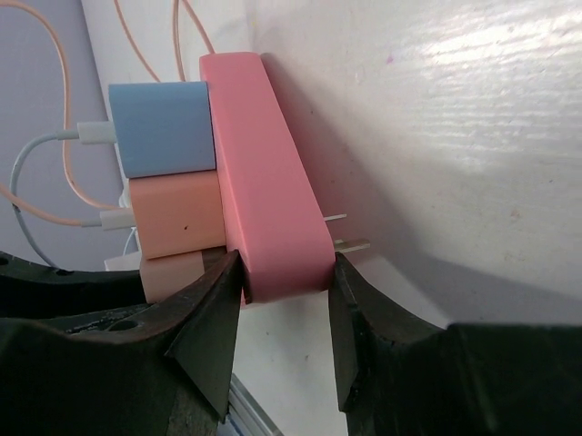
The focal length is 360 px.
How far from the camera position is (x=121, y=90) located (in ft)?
0.509

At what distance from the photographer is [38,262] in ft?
2.020

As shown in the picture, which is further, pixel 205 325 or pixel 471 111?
pixel 471 111

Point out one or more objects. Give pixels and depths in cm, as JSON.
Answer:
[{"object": "pink adapter", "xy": [264, 163], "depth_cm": 14.1}]

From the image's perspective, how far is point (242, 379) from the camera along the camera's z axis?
363mm

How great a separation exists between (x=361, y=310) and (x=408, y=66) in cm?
8.5

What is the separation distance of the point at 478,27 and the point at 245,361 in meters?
0.323

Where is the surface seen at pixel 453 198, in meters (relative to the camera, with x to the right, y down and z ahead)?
(0.052, -0.006, 0.119)

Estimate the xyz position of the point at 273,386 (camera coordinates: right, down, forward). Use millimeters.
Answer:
(-21, 142, 296)

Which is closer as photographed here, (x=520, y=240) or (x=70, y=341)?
(x=70, y=341)

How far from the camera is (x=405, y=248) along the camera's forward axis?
142 mm

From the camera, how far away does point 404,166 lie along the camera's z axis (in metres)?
0.133

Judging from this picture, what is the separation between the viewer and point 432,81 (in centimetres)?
11.5

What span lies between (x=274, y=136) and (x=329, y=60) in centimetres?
4.0

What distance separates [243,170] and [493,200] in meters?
0.087

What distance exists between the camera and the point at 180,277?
18.6cm

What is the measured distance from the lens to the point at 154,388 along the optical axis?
59mm
